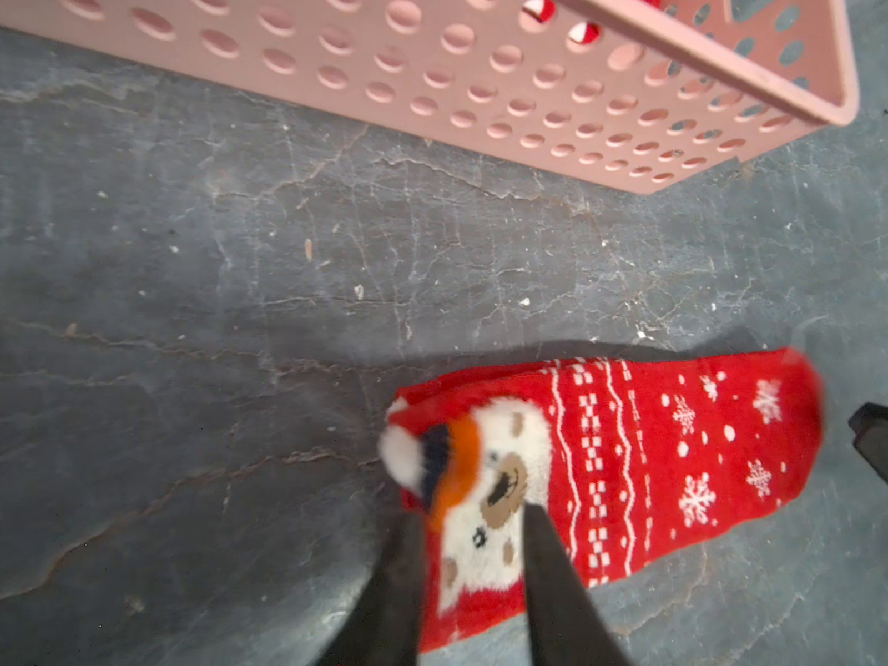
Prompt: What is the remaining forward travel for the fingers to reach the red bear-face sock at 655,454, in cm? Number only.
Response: 6.3

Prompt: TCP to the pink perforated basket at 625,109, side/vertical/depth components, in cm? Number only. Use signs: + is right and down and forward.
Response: [5.3, -9.1, 8.3]

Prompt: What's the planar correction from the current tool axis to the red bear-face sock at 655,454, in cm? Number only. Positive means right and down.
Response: [8.4, 3.8]

